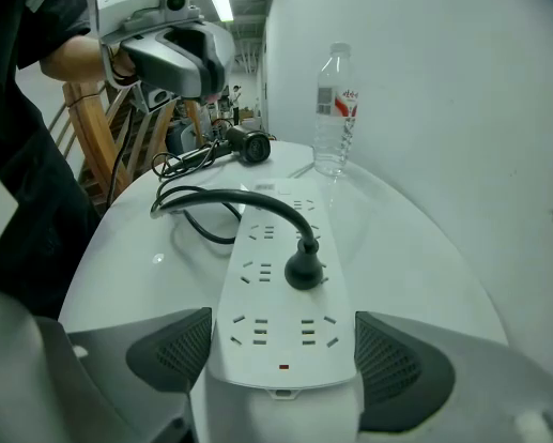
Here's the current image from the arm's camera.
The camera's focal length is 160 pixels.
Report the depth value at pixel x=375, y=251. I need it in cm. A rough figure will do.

16 centimeters

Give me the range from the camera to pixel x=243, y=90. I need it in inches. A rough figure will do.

145 inches

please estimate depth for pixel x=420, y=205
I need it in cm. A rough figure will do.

21 centimeters

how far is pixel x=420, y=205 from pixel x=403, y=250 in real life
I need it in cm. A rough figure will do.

12 centimeters

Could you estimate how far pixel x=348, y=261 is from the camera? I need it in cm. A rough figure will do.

15 centimeters

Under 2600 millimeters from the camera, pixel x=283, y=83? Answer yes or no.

Yes

